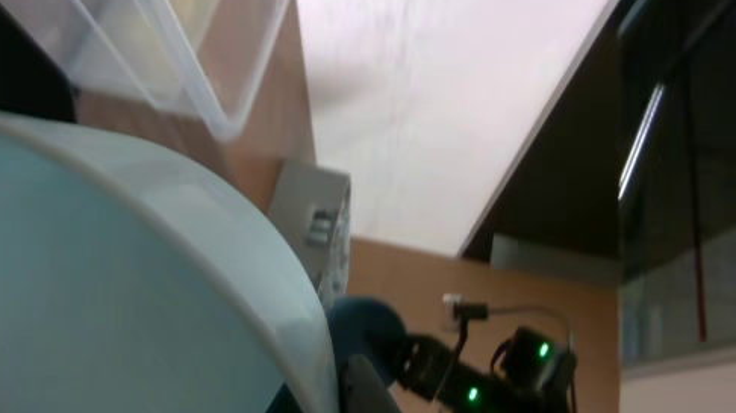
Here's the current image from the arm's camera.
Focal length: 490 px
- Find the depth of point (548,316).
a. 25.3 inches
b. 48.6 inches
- b
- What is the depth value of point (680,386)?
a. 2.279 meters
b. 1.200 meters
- a
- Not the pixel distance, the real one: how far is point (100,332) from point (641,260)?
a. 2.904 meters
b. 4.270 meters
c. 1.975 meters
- a
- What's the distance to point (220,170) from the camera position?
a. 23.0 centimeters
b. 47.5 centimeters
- b
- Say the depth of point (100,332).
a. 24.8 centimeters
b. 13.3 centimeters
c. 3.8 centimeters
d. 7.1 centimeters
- b
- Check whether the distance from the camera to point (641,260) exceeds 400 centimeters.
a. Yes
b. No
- b
